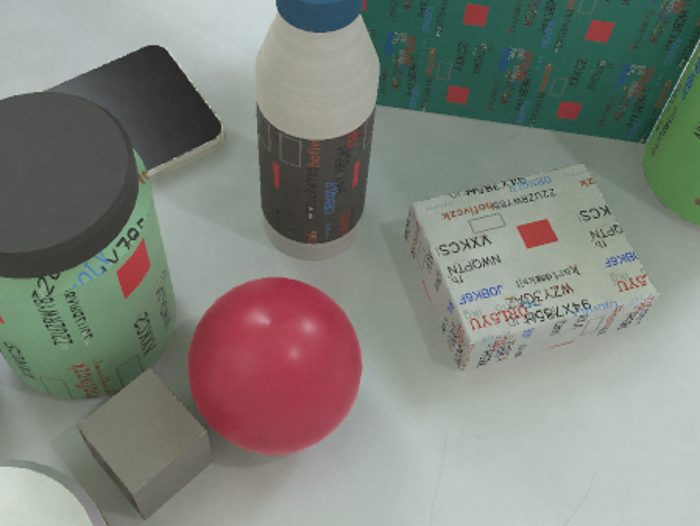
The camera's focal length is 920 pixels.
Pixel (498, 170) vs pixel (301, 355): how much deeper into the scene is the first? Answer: Roughly 124 millimeters.
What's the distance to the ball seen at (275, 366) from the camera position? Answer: Roughly 322 millimeters.
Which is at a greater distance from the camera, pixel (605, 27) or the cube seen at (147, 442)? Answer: Pixel (605, 27).
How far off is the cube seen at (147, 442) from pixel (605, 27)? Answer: Roughly 256 millimeters.
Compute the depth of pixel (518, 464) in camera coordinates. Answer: Roughly 376 millimeters.
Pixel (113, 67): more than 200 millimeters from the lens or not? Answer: Yes.
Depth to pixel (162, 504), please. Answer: Roughly 358 millimeters.
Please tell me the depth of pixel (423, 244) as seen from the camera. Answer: Roughly 399 millimeters.
